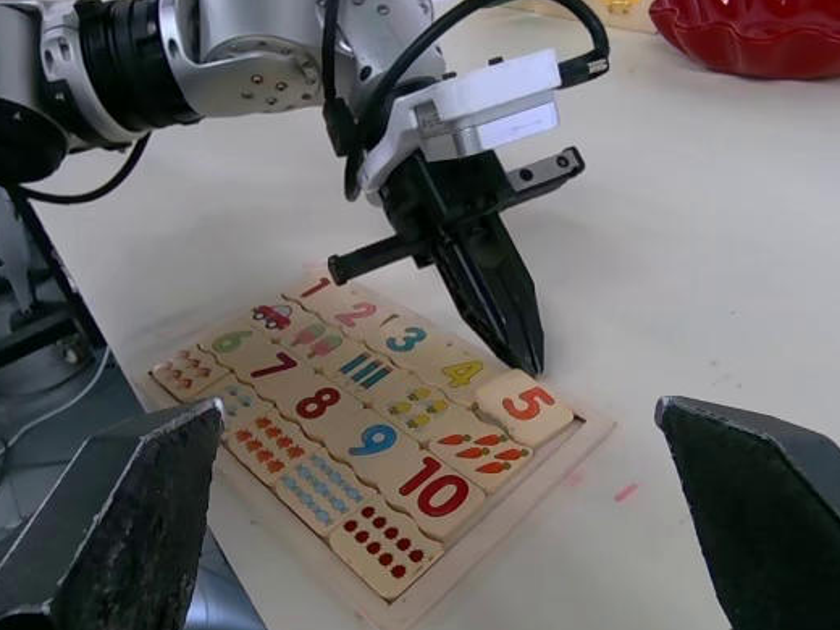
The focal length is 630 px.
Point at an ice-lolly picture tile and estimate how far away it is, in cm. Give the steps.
Location: (382, 543)
Edges: (358, 572), (411, 518)
Apparent size = √((411 - 358)² + (572 - 518)²) = 76 px
Real size ≈ 2.8 cm
Distance from the camera = focal length × real size / apparent size = 630 × 2.8 / 76 = 23.2 cm
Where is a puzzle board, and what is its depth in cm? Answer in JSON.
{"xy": [388, 446], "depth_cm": 26.3}
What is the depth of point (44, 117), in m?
0.29
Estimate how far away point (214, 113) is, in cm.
29.8
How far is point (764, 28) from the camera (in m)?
0.47
